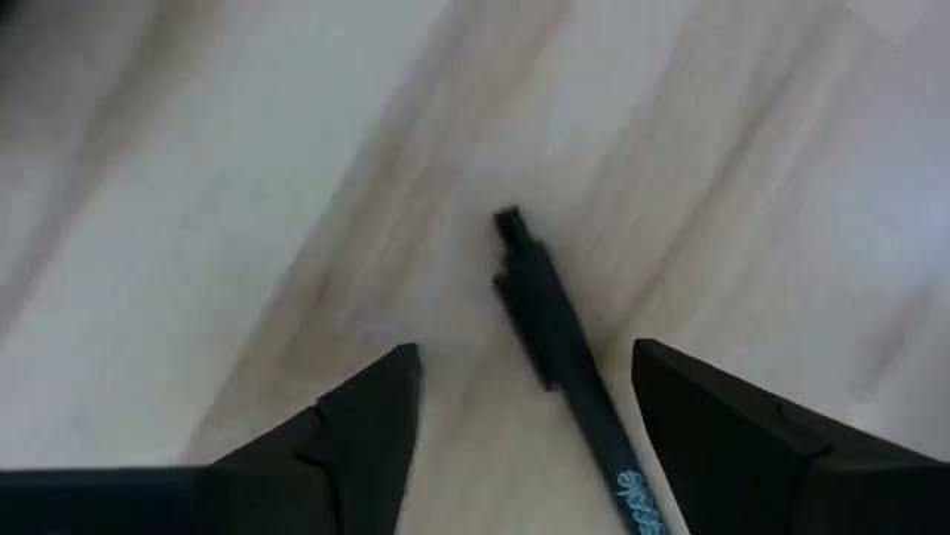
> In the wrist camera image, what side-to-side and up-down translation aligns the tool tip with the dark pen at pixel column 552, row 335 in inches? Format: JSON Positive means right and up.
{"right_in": 0.3, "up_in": 0.2}
